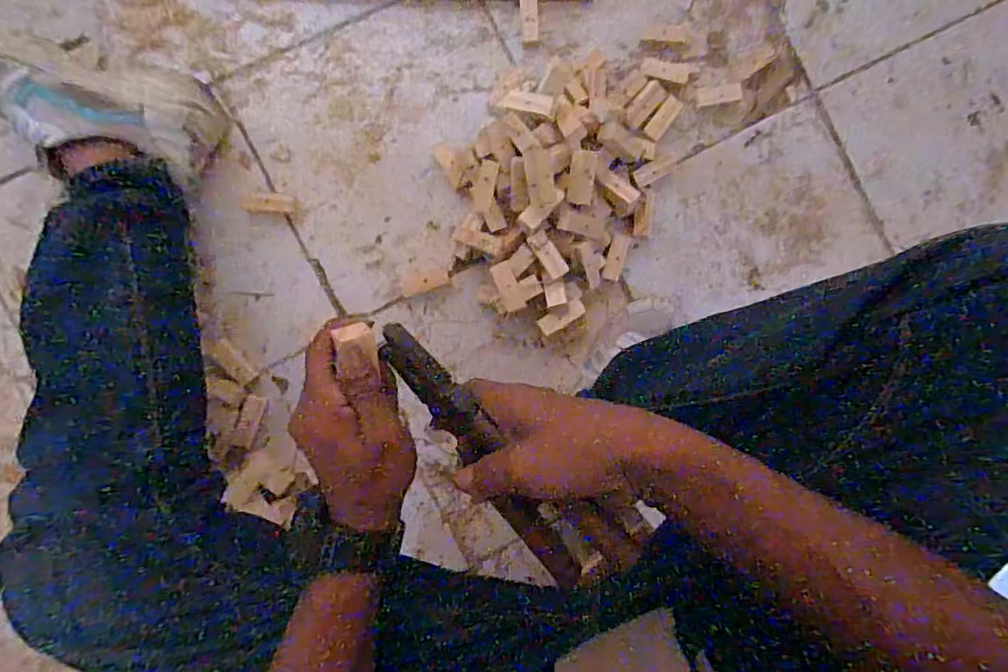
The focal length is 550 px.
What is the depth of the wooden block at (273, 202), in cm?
59.1
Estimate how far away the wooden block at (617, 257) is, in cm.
61.4
